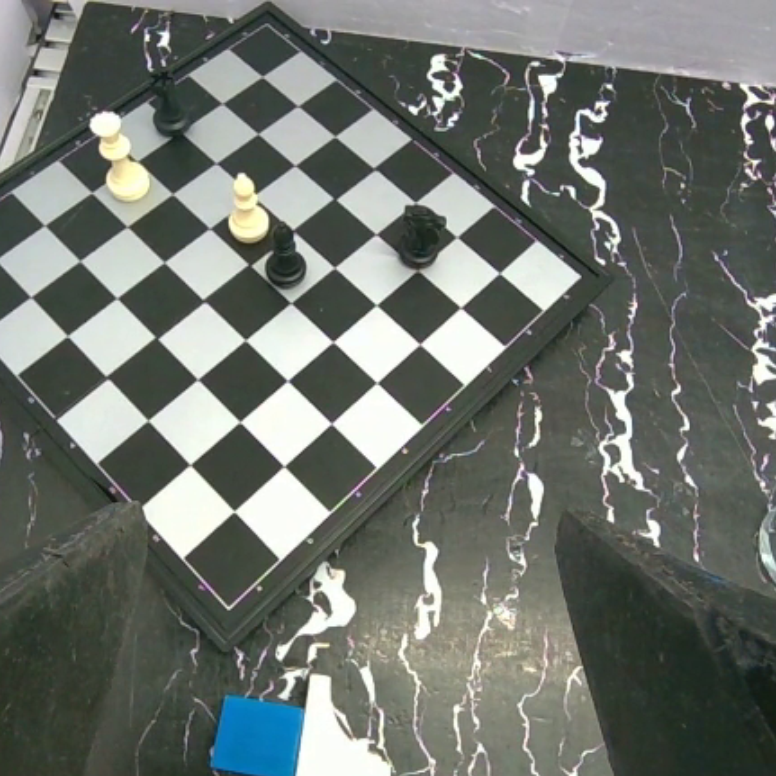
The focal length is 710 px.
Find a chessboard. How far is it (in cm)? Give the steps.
Pixel: (229, 290)
Endpoints: (59, 447), (411, 122)
Size in the image = √((411 − 59)² + (447 − 122)²) = 479 px
True size ≈ 30.4 cm
Depth = focal length × true size / size in the image = 710 × 30.4 / 479 = 45.1 cm
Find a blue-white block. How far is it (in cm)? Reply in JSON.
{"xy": [292, 748], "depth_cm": 32.1}
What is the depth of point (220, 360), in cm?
40.1
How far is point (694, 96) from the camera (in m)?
0.515
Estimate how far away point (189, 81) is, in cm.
47.3
